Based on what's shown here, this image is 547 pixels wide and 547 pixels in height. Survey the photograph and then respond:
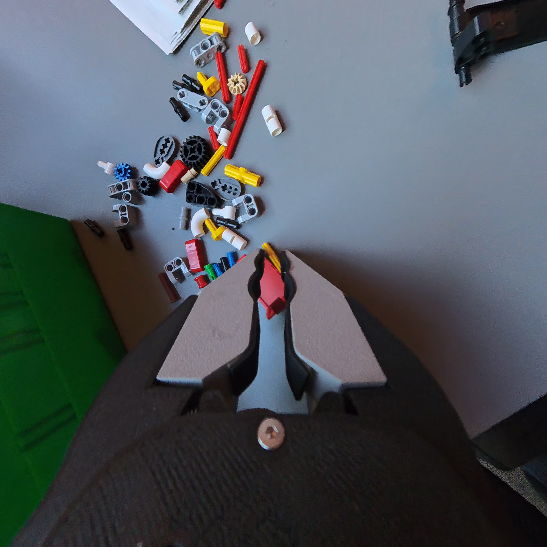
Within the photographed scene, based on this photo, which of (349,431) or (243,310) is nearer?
(349,431)

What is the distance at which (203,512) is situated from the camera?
0.040 metres

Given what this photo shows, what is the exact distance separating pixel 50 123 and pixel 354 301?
0.264 m

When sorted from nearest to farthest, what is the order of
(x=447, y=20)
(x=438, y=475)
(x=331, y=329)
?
(x=438, y=475) < (x=331, y=329) < (x=447, y=20)

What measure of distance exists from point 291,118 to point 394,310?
139mm

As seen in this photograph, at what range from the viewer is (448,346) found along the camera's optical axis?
140mm

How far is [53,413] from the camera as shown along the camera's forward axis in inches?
4.79

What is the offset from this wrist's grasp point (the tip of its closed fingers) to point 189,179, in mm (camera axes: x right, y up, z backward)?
(-59, 51, -8)

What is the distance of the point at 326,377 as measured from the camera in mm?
65

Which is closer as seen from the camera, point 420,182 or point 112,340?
point 420,182

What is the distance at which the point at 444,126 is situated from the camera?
0.435 feet

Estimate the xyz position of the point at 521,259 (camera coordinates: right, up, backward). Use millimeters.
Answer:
(140, 8, -129)

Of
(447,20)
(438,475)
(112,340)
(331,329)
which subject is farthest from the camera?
(112,340)

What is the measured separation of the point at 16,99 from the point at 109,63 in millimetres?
90

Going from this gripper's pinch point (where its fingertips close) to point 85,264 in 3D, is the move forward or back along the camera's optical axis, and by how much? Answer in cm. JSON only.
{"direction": "forward", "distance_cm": 2.8}

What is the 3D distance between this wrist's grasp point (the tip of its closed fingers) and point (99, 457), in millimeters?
122

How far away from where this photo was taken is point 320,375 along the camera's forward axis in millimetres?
66

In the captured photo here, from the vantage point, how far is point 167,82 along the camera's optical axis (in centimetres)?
16.2

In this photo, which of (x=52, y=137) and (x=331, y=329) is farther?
(x=52, y=137)

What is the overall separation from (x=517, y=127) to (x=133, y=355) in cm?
21.3

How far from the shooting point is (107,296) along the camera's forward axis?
0.183m

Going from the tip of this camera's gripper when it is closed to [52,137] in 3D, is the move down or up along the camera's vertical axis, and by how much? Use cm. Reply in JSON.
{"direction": "up", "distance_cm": 9.4}

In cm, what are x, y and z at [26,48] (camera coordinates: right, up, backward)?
(-19.6, 17.9, -18.2)

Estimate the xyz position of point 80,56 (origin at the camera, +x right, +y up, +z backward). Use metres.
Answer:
(-0.146, 0.164, -0.174)

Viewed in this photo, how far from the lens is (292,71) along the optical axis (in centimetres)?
14.6

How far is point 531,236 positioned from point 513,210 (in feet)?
0.057
